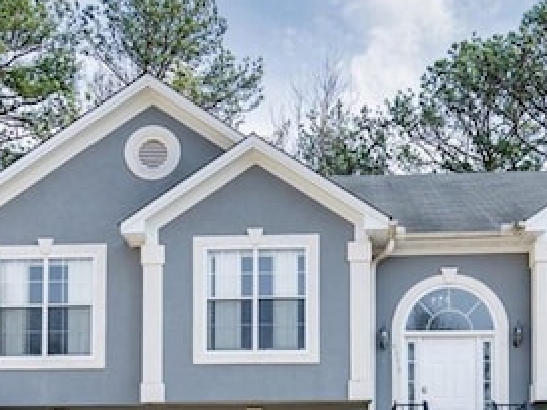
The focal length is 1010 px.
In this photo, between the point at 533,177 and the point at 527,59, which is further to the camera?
the point at 527,59

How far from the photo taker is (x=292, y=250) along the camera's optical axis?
15694 mm

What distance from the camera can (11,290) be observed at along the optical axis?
16.6m

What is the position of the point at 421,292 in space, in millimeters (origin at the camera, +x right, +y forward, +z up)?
(2401, 16279, -1418)

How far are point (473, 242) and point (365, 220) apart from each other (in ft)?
6.53

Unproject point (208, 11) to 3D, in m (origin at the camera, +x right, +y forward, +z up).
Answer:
(-1.83, 29.70, 5.52)

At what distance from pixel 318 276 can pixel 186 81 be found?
14067 mm

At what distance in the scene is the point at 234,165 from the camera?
15.9 metres

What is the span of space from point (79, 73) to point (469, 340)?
16.6m

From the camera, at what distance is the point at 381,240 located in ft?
51.7

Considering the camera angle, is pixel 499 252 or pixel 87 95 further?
pixel 87 95

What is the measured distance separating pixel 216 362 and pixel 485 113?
52.0ft

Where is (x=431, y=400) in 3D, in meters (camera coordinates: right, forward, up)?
(2.53, 15.97, -3.15)

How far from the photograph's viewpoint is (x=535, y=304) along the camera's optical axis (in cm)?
1539

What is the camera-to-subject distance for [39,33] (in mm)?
28011

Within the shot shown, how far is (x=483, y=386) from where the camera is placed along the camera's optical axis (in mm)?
15870

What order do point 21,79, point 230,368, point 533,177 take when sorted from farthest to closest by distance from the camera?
point 21,79 → point 533,177 → point 230,368

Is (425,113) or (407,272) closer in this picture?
(407,272)

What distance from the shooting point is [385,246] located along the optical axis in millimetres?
16042

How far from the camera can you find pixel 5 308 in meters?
16.5

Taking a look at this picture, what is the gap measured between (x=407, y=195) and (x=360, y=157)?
441 inches

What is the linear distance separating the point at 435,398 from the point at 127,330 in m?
5.00

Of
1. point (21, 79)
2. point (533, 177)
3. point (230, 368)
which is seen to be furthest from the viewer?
point (21, 79)
